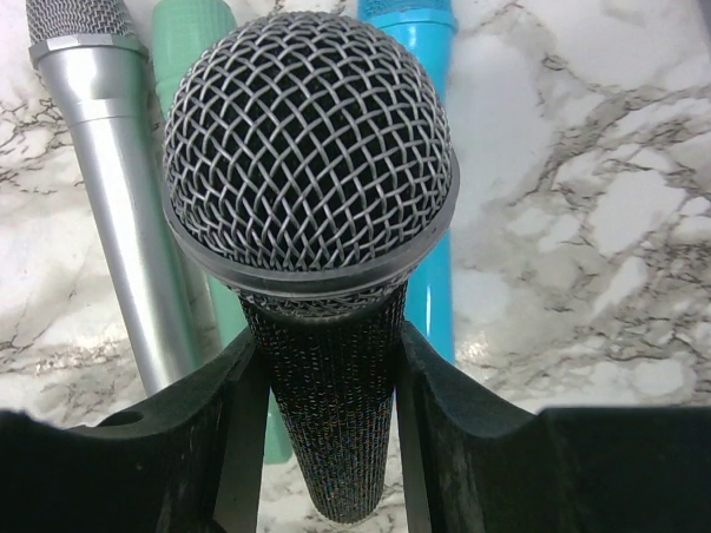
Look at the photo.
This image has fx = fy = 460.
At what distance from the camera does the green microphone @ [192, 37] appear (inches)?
It's roughly 8.0 inches from the lens.
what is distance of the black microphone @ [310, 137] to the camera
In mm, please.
72 millimeters or so.
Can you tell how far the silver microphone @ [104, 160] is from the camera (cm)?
That's 21.1 centimeters.
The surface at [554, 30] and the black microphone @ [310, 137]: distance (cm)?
My estimate is 24.1 centimeters.
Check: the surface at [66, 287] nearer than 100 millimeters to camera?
Nope
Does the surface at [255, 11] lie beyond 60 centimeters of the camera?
Nope
